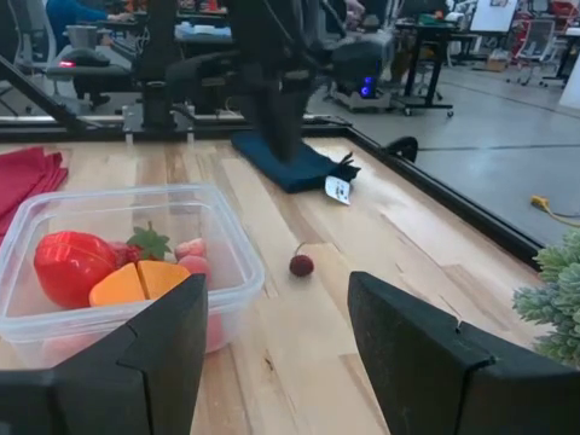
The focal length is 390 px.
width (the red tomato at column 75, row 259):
52 mm.
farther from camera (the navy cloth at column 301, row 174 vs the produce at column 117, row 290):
The navy cloth.
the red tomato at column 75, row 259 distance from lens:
289 mm.
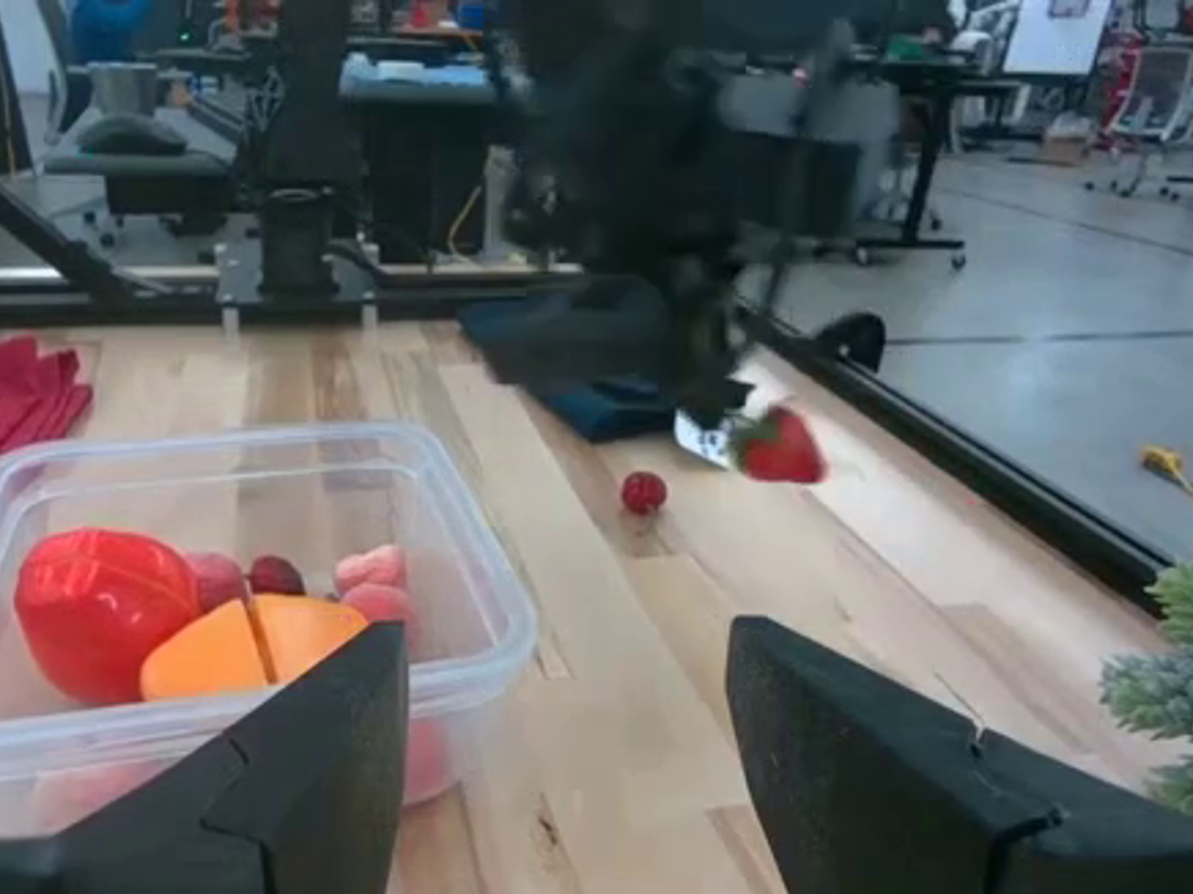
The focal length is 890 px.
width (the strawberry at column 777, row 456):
32 mm.
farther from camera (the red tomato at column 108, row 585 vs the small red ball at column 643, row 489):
The small red ball.
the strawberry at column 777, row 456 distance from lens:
376 mm.
